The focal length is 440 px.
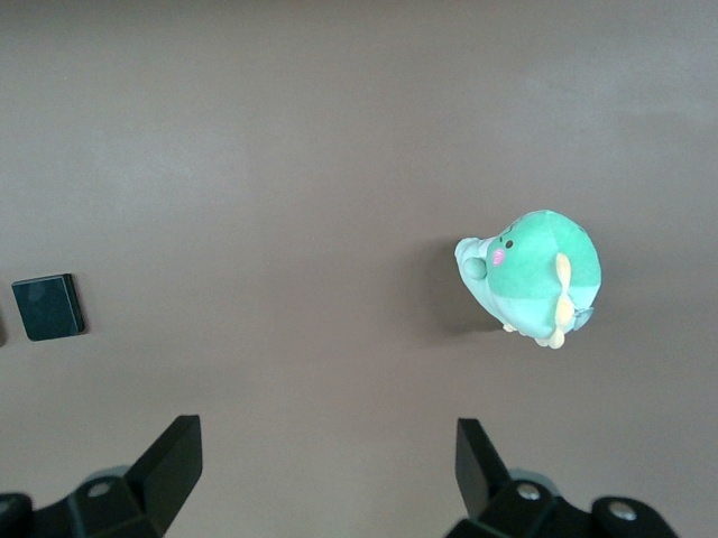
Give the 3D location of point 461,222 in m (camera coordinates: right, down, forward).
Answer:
(0.129, -0.062, 0.561)

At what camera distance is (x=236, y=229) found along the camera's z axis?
1.874 feet

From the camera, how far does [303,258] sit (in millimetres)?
575

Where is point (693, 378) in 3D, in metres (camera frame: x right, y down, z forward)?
(0.453, 0.147, 0.587)

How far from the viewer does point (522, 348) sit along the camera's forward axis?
1.926 feet

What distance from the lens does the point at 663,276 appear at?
565 mm

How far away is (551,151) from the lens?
54.3cm

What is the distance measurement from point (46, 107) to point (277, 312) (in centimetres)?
39.6

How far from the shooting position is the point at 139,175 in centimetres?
56.3

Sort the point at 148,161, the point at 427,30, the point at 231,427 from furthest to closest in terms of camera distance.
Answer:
the point at 231,427
the point at 148,161
the point at 427,30

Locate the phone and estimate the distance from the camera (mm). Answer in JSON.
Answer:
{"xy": [48, 307], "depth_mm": 580}

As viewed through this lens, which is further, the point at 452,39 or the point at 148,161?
the point at 148,161

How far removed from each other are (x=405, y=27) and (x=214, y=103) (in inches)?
10.01

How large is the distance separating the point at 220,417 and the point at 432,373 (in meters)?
0.31

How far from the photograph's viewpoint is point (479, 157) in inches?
21.54

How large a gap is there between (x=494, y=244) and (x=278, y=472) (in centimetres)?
45.1

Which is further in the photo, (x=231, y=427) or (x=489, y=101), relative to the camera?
(x=231, y=427)

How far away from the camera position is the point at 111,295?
59.1 cm
